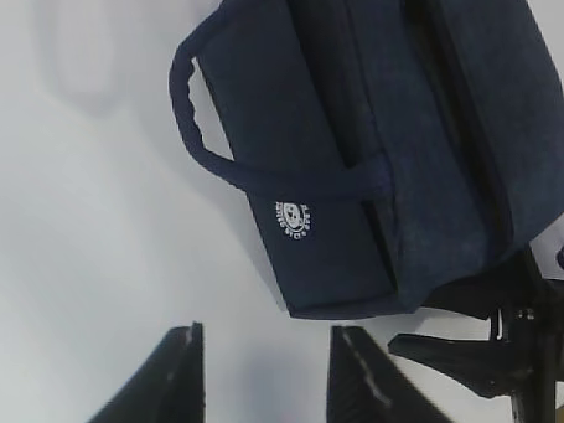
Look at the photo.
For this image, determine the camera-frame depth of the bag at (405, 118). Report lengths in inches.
I'd estimate 11.4 in.
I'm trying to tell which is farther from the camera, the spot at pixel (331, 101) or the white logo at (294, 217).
Looks like the white logo at (294, 217).
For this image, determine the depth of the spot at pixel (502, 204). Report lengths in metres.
0.302 m, roughly.
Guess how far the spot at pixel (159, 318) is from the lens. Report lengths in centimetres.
It's about 40.2 cm away.
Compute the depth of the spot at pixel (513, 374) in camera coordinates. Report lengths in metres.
0.318 m, roughly.
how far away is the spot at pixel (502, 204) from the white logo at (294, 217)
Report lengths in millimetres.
Around 109 mm.
